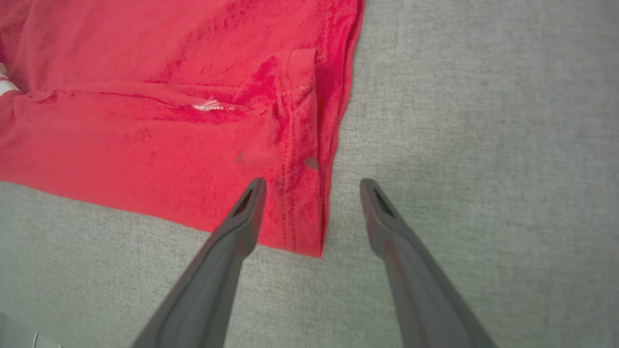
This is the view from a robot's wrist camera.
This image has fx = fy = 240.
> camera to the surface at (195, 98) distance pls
148 mm
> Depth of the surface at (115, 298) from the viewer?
158 mm
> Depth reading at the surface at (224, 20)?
154 mm
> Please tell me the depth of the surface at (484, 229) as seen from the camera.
111 mm
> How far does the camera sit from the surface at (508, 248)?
108 mm
